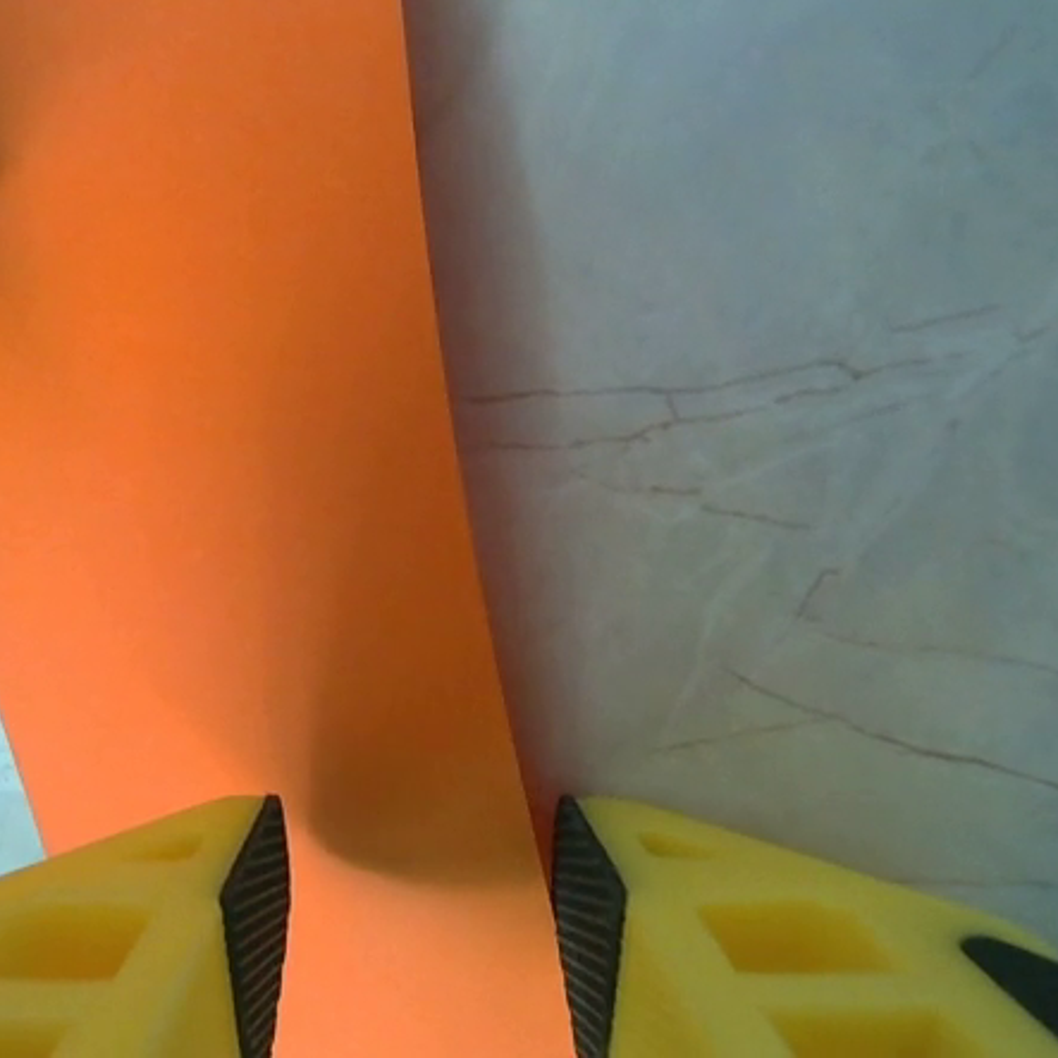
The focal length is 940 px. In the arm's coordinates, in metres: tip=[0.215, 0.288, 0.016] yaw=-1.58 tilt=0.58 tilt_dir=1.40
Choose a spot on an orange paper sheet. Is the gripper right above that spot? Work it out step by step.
Orange paper sheet: at (168, 390)
Spot straight below the gripper: (454, 801)
Gap right in the picture ≈ -0.035 m
Gap up in the picture ≈ 0.040 m
Picture right, in the arm's axes = (cos(yaw), sin(yaw)) = (cos(-1.58), sin(-1.58)) = (-0.009, -1.000)
Picture up, in the arm's axes = (-sin(yaw), cos(yaw)) = (1.000, -0.009)
Move = gap right × picture right + gap up × picture up = -0.035 × (-0.009, -1.000) + 0.040 × (1.000, -0.009) = (0.040, 0.035) m
Goal = tip + move = (0.215, 0.288) + (0.040, 0.035) = (0.255, 0.323) m
Length of the move = √(0.040² + 0.035²) = 0.053 m
Lined up (within 0.02 m)? 0.053 ≥ 0.02, so no
